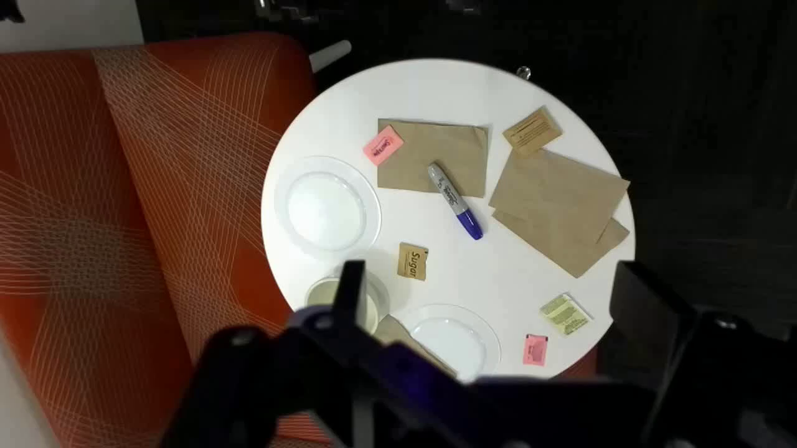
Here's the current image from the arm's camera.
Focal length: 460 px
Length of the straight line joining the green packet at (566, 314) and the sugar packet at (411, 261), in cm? 26.5cm
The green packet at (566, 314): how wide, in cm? 6.8cm
